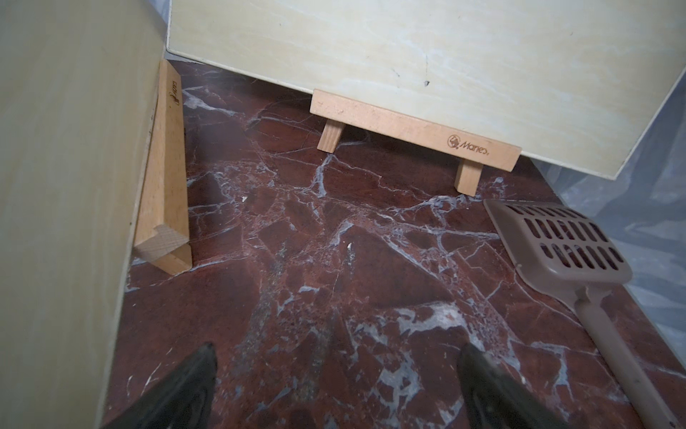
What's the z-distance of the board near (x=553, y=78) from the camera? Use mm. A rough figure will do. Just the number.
206

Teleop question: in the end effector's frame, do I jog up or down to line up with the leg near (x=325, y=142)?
up

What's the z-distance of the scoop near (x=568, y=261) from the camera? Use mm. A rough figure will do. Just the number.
193

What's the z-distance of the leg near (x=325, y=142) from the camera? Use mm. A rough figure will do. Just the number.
261

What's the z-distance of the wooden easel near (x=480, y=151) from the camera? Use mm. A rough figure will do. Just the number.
218

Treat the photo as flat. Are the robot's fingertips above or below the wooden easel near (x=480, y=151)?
below

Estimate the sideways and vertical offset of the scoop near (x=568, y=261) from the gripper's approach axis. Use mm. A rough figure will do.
right by 186, then down by 29

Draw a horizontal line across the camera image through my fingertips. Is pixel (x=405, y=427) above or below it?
below

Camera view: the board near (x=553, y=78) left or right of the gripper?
right

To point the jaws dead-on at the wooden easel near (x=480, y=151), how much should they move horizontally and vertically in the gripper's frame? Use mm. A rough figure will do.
right by 129, then up by 40

